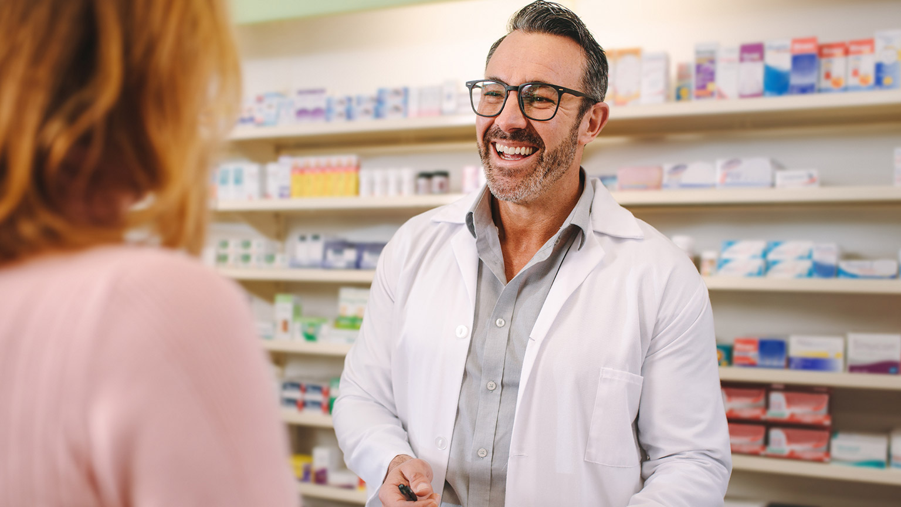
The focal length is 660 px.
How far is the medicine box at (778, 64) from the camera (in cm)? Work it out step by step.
Opposite edges: (777, 40), (777, 95)
True size ≈ 20.3 cm
Size in the image = 95 − 40 = 55 px
Depth = focal length × true size ÷ size in the image = 660 × 20.3 ÷ 55 = 243.6 cm
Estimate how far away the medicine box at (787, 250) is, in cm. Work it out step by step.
Opposite edges: (767, 252), (812, 251)
True size ≈ 16.2 cm
Size in the image = √((812 − 767)² + (252 − 251)²) = 45 px
Depth = focal length × true size ÷ size in the image = 660 × 16.2 ÷ 45 = 237.6 cm
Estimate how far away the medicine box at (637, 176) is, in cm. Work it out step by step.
Opposite edges: (617, 178), (662, 177)
True size ≈ 17.5 cm
Size in the image = √((662 − 617)² + (178 − 177)²) = 45 px
Depth = focal length × true size ÷ size in the image = 660 × 17.5 ÷ 45 = 256.7 cm
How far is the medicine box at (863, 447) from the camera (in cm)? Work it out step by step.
Opposite edges: (830, 447), (888, 451)
True size ≈ 20.9 cm
Size in the image = √((888 − 830)² + (451 − 447)²) = 58 px
Depth = focal length × true size ÷ size in the image = 660 × 20.9 ÷ 58 = 237.8 cm
